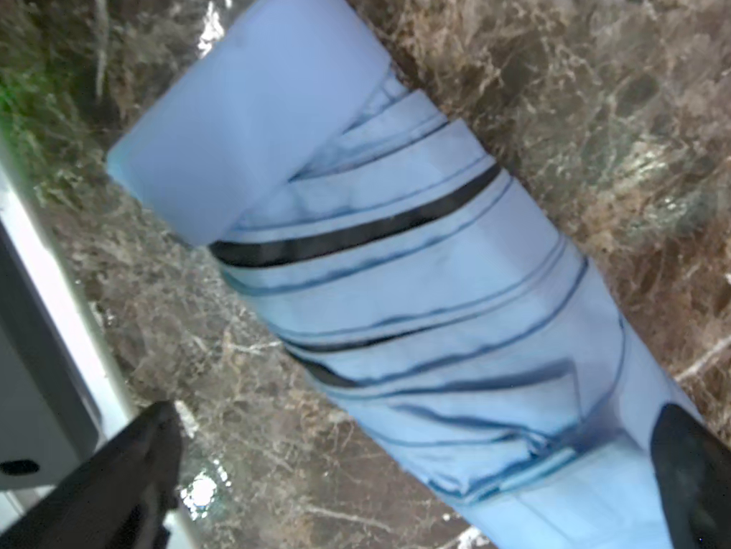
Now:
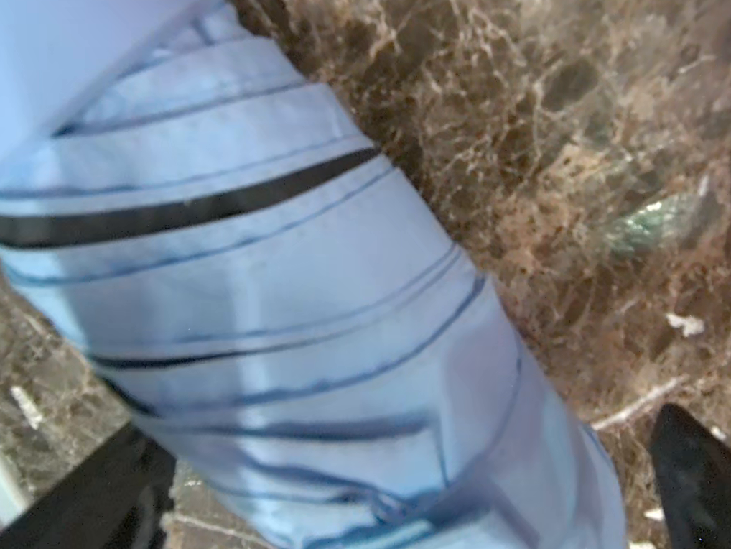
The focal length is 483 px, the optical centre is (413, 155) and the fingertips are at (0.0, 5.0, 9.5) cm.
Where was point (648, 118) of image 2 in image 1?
[700, 114]
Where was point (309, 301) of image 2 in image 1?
[476, 283]
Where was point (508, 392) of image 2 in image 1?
[619, 343]
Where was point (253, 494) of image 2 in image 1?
[433, 444]
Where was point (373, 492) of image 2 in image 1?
[525, 431]
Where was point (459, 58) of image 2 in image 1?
[549, 84]
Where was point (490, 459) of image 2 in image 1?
[613, 396]
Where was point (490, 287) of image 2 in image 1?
[592, 263]
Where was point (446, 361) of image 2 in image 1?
[574, 321]
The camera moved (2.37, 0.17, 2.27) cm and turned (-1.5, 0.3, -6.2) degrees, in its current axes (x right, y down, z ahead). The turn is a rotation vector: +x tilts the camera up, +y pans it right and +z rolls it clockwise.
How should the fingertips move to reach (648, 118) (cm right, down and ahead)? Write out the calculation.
In image 1: (700, 114)
Lens distortion: small
Without the rotation = (700, 114) rotated by (1.5, -0.3, 6.2) degrees = (701, 133)
Shift in x = 701 - 648 = 53 px
Pixels from centre = 701 - 413 = 288 px
Depth = (focal length * move right - pixels from centre * move ahead) / shift = (483 * 2.37 - 288 * 2.27) / 53 = (1144.71 - 653.76) / 53 = 490.95 / 53 = 9.3 cm
Right of the camera = (x - centre x) * depth / focal length = (648 - 413) * 9.3 / 483 = 4.5 cm
Down from the camera = (y - centre y) * depth / focal length = (118 - 155) * 9.3 / 483 = -0.7 cm
Offset = (right, down, depth) - fingertips = (4.5, -0.7, 9.3) - (0.0, 5.0, 9.5) = (4.5, -5.7, -0.2) cm
If I closed now, would that point be between the fingertips? no
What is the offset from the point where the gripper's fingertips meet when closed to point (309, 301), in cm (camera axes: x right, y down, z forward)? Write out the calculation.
In image 1: (476, 283)
Lens distortion: small
Without the rotation = (476, 283) rotated by (1.5, -0.3, 6.2) degrees = (460, 275)
Shift in x = 460 - 309 = 151 px
Pixels from centre = 460 - 413 = 47 px
Depth = (focal length * move right - pixels from centre * move ahead) / shift = (483 * 2.37 - 47 * 2.27) / 151 = (1144.71 - 106.69) / 151 = 1038.02 / 151 = 6.9 cm
Right of the camera ≈ -1.5 cm
Down from the camera ≈ 1.9 cm
Offset = (right, down, depth) - fingertips = (-1.5, 1.9, 6.9) - (0.0, 5.0, 9.5) = (-1.5, -3.1, -2.6) cm
If I closed now, would that point be between the fingertips? no
